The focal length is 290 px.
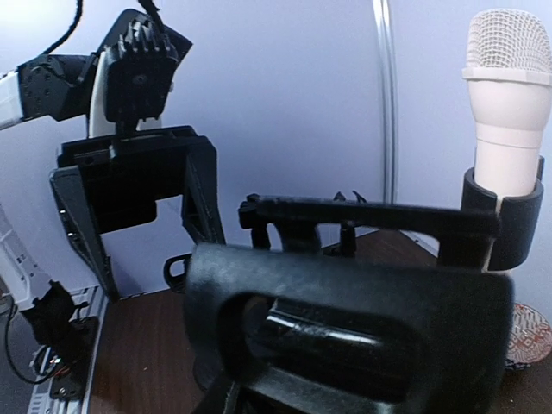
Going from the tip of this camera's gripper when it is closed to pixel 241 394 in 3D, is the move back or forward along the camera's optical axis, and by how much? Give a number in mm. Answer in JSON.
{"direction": "back", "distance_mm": 27}

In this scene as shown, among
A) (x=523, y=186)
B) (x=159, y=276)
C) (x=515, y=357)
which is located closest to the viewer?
(x=523, y=186)

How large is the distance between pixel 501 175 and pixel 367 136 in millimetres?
587

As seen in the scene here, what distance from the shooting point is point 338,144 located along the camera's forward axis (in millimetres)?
649

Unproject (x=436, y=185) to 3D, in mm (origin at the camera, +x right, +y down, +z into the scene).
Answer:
(338, -41, 569)

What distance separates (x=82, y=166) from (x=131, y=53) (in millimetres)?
82

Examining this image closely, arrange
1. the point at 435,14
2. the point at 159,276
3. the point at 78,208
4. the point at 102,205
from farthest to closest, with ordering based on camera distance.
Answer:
the point at 159,276 > the point at 435,14 > the point at 102,205 > the point at 78,208

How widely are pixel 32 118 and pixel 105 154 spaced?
0.484 feet

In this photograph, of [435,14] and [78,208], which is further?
[435,14]

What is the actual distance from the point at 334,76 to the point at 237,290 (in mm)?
617

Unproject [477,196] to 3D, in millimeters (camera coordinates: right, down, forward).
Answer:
(94, -4, 117)

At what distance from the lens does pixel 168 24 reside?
1.476 ft

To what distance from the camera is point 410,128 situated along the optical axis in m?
0.606

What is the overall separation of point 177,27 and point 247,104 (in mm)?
211

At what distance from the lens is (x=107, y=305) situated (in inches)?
20.83

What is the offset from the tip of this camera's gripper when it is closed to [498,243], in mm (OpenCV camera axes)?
(102, -36, 19)

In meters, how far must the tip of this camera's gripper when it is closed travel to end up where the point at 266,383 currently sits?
0.031

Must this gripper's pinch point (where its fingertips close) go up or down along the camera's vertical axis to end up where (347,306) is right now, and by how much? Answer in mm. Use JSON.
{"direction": "up", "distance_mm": 35}

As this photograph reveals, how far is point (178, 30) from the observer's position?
46.0 centimetres

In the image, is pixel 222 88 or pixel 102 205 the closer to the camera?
pixel 102 205

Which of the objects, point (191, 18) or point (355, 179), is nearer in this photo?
point (191, 18)

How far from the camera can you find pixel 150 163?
0.576 ft

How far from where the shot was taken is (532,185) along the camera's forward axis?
0.102 m

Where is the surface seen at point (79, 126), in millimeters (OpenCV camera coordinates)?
(-392, -154, 466)

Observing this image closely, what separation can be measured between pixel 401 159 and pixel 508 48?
0.618m

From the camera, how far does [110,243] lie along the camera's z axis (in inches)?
22.34

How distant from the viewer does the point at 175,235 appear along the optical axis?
0.611 m
